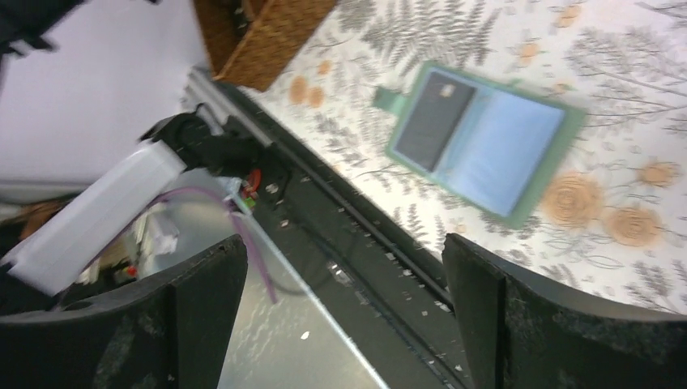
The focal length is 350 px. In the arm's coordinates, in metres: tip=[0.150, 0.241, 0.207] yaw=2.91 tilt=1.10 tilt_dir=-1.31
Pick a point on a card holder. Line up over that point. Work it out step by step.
Card holder: at (484, 139)
Going straight down, the gripper lands at: (507, 224)
Error right in the image ≈ -0.015 m
Error up in the image ≈ 0.073 m
Image right, in the arm's axes = (cos(yaw), sin(yaw)) = (cos(2.91), sin(2.91)) = (-0.973, 0.230)
Image up, in the arm's axes = (-sin(yaw), cos(yaw)) = (-0.230, -0.973)
Move = error right × image right + error up × image up = -0.015 × (-0.973, 0.230) + 0.073 × (-0.230, -0.973) = (-0.002, -0.074) m
Target = tip + move = (0.150, 0.241) + (-0.002, -0.074) = (0.148, 0.167) m
Length of the move = √((-0.002)² + (-0.074)²) = 0.074 m
Already lined up (within 0.02 m)? 0.074 ≥ 0.02, so no
